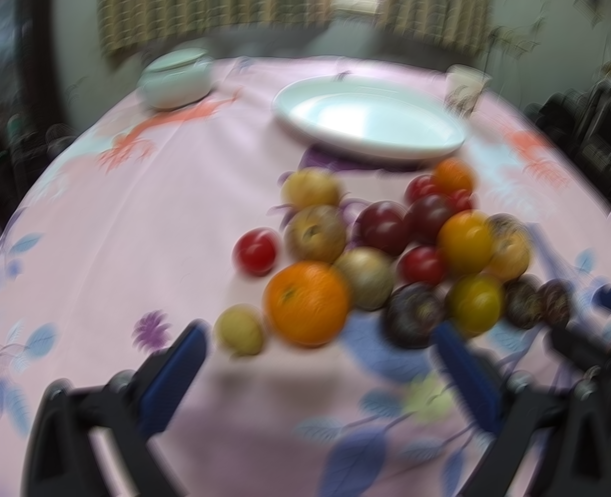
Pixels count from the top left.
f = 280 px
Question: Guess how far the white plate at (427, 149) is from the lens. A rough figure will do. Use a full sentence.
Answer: Along the camera's viewing axis, the white plate at (427, 149) is 0.23 m out.

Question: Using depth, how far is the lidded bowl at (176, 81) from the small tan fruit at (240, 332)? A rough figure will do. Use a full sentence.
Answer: The direct distance between the lidded bowl at (176, 81) and the small tan fruit at (240, 332) works out to 0.41 m.

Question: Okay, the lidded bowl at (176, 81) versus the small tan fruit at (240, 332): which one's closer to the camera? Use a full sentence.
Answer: Comparing the lidded bowl at (176, 81) with the small tan fruit at (240, 332), the nearer to the camera is the small tan fruit.

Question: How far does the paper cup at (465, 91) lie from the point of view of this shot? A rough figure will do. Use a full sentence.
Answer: The z-distance from the camera to the paper cup at (465, 91) is 0.35 m.

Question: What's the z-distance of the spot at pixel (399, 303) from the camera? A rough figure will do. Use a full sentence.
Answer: The distance from the camera to the spot at pixel (399, 303) comes out to 0.15 m.

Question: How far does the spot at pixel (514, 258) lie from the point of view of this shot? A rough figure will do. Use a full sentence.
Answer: Measured from the camera, the spot at pixel (514, 258) is 0.15 m away.

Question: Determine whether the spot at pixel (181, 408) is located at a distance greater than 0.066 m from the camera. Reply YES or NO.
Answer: YES

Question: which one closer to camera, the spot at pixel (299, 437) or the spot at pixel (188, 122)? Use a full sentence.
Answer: The spot at pixel (299, 437) and the spot at pixel (188, 122) differ in depth, and the closer of them is the spot at pixel (299, 437).

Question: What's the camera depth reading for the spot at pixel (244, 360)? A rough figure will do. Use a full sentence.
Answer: In this image, the depth of the spot at pixel (244, 360) is roughly 0.14 m.

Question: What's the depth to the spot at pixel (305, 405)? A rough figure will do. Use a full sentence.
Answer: In this image, the depth of the spot at pixel (305, 405) is roughly 0.13 m.

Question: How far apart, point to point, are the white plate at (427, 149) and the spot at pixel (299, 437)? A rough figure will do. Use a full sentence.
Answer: The estimated distance from the spot at pixel (299, 437) to the white plate at (427, 149) is 0.26 m.

